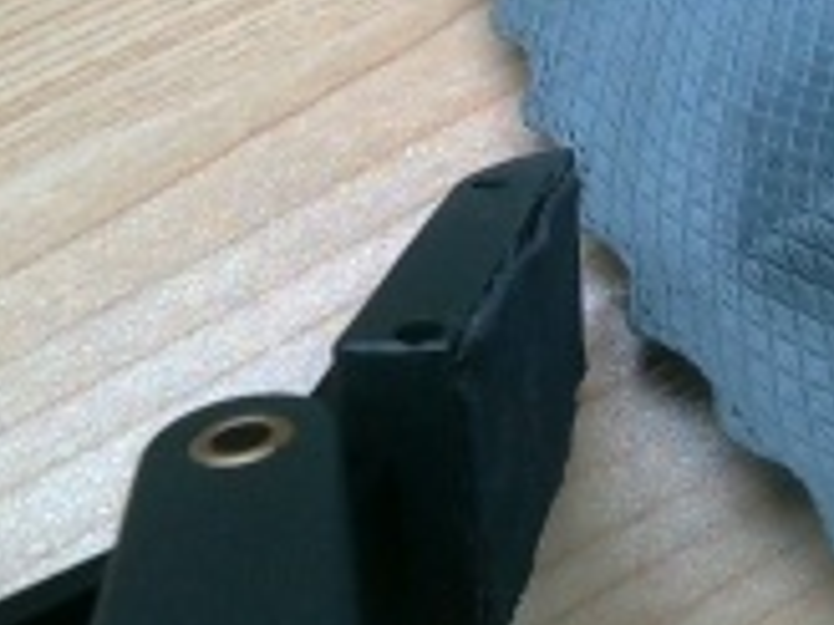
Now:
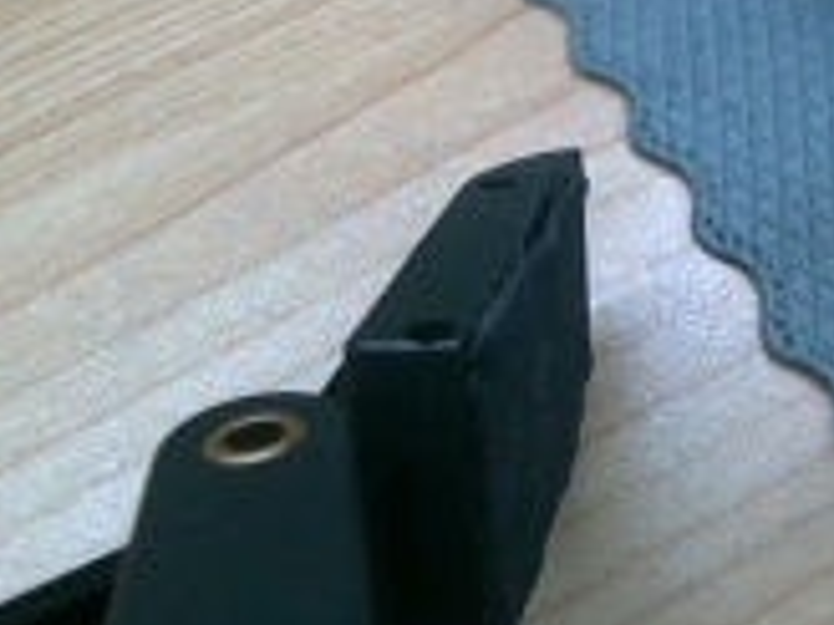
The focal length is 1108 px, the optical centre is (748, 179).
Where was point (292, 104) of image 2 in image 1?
[254, 92]
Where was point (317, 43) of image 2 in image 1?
[281, 31]
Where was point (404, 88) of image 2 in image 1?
[366, 76]
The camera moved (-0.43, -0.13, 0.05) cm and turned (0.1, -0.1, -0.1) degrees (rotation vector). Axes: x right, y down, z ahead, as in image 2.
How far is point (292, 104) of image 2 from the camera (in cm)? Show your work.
Match in image 1: (254, 92)
Lens distortion: small
Corrected for the turn = (254, 92) rotated by (-0.1, 0.1, 0.1) degrees = (257, 93)
Disparity in x = 257 - 292 = -35 px
Pixels from centre = 257 - 748 = -491 px
Depth = (focal length * move right - pixels from centre * move ahead) / disparity = (1108 * (-0.43) - (-491) * 0.05) / (-35) = (-476.44 - (-24.55)) / (-35) = -451.89 / (-35) = 12.9 cm
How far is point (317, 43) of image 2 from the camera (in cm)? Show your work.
Match in image 1: (281, 31)
Lens distortion: small
Corrected for the turn = (281, 31) rotated by (-0.1, 0.1, 0.1) degrees = (284, 32)
Disparity in x = 284 - 317 = -33 px
Pixels from centre = 284 - 748 = -464 px
Depth = (focal length * move right - pixels from centre * move ahead) / disparity = (1108 * (-0.43) - (-464) * 0.05) / (-33) = (-476.44 - (-23.2)) / (-33) = -453.24 / (-33) = 13.7 cm
